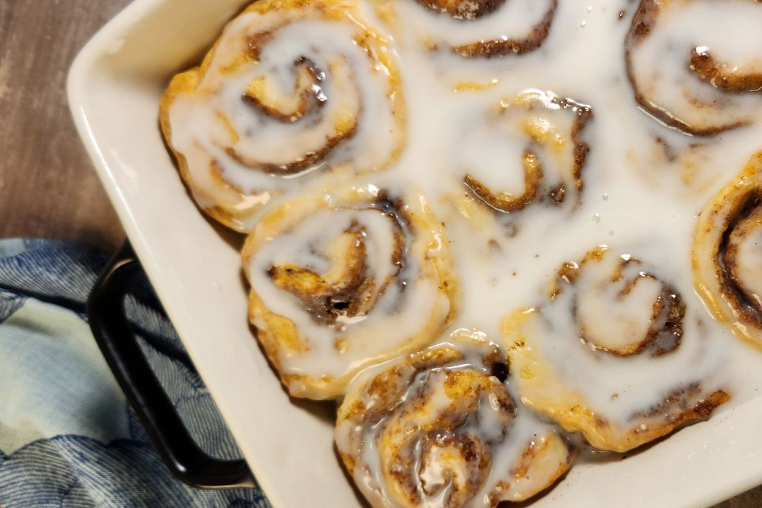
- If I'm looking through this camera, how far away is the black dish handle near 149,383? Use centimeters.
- 35.2 cm
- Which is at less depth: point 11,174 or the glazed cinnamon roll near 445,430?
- the glazed cinnamon roll near 445,430
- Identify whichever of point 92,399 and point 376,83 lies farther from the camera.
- point 92,399
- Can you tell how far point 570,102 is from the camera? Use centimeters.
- 34.1 cm
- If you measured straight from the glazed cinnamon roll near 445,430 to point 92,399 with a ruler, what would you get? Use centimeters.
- 17.3 cm
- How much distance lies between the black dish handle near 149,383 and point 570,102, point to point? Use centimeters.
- 18.2 cm
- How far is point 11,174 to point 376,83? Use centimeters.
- 19.0 cm
